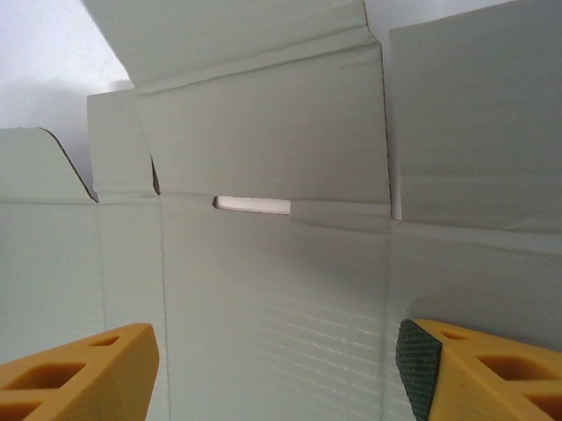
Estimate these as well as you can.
Which lies at the greater depth: the point at (66, 93) or the point at (138, 399)?
A) the point at (138, 399)
B) the point at (66, 93)
Answer:
B
Depth reading at the point at (328, 78)?
A) 17.3 cm
B) 9.0 cm
Answer:
B
How far is it from the point at (138, 399) over to the point at (66, 93)?
A) 10.9 cm
B) 25.5 cm
C) 16.7 cm
Answer:
C
What's the camera depth reading for the point at (356, 193)?
A) 9.0 cm
B) 4.2 cm
Answer:
A
